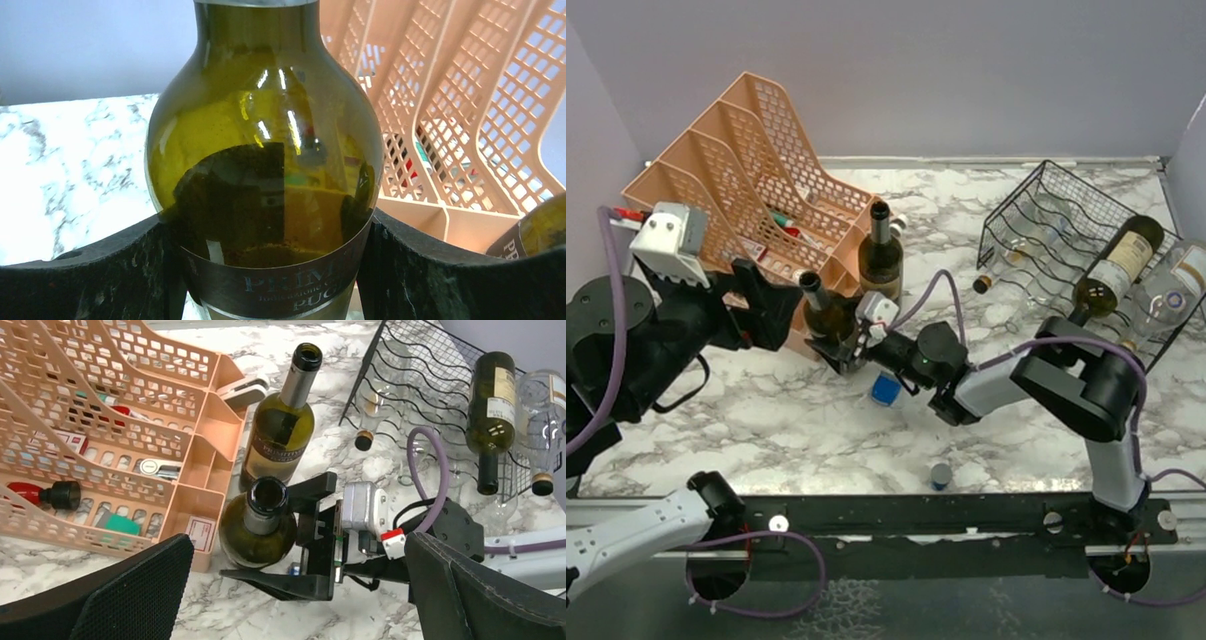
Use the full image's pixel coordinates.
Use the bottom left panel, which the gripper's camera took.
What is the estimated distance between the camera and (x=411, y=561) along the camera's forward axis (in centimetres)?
14.1

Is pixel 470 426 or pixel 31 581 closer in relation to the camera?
pixel 31 581

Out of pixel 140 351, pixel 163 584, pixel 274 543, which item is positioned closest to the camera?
pixel 163 584

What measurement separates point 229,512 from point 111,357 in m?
0.34

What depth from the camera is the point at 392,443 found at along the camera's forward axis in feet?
2.37

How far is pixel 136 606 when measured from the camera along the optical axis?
0.11m

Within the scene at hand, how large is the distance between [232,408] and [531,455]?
1.629ft

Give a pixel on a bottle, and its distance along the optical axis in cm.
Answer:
(256, 537), 32.8 cm

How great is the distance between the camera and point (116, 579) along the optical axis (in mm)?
97

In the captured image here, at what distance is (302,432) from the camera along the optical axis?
44.6 cm

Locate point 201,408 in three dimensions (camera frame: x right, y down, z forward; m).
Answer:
(-0.125, -0.112, 0.607)

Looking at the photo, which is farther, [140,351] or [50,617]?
[140,351]

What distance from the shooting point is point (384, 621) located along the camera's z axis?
1.809 ft

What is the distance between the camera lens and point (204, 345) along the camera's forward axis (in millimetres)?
735

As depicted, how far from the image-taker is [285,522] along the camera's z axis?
0.35 meters

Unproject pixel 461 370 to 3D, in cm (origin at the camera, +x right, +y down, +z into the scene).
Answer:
(43.0, -26.4, 87.9)

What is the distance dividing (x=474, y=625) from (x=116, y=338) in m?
0.67

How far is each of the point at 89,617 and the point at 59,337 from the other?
1.858 feet
